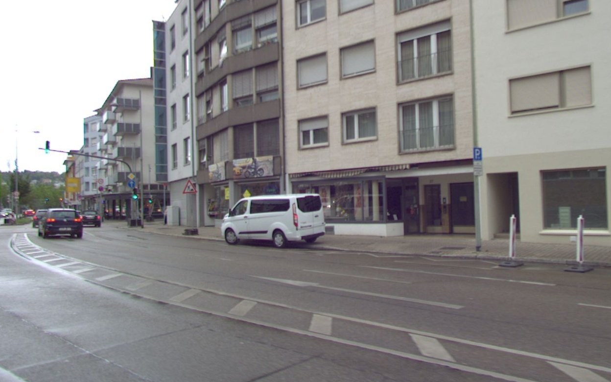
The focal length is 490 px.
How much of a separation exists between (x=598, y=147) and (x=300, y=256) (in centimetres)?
1011

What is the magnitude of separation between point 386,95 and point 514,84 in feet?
17.5

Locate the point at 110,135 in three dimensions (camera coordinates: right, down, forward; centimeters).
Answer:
(-2544, -706, 6491)

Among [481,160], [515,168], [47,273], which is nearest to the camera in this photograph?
[47,273]

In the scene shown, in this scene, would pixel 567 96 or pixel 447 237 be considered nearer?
pixel 567 96

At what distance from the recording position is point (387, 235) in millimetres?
20850

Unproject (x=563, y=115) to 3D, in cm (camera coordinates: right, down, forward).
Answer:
(861, -245, 1593)

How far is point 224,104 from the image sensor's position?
2894cm

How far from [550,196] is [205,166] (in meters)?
21.0

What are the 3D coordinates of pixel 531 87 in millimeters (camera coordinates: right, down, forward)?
(7905, -3496, 16736)

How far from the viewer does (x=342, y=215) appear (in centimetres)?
2463

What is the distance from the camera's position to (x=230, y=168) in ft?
88.7

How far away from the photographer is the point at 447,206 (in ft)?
70.4

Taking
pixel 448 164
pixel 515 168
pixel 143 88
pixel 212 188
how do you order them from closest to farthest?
pixel 515 168 < pixel 448 164 < pixel 212 188 < pixel 143 88

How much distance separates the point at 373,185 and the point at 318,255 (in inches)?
258

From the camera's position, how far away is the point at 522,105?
55.6 ft

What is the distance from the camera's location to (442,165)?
19037 millimetres

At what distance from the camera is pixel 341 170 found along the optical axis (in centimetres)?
2234

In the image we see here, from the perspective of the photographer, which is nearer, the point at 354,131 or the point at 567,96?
the point at 567,96

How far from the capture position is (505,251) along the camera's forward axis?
591 inches

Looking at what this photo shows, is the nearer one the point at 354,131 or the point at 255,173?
the point at 354,131

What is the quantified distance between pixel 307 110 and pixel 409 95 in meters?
5.52

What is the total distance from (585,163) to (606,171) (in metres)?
0.63
